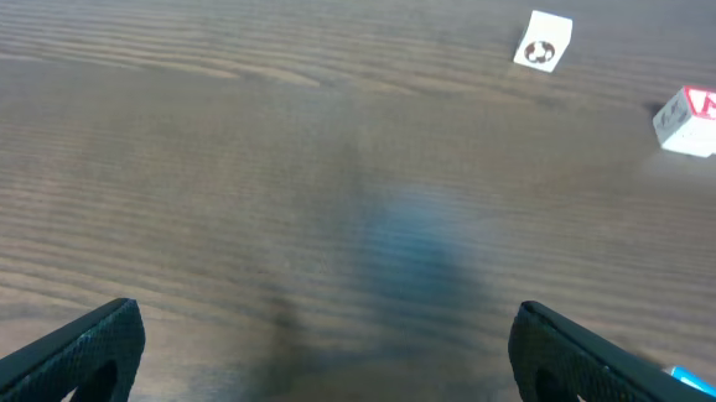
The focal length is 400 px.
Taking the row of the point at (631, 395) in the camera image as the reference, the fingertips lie above it.
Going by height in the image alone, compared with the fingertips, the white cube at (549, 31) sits higher.
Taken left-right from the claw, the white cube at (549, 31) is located 16.9cm to the right.
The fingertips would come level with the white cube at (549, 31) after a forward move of 24.6cm.
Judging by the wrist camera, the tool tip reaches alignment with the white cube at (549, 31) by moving up.
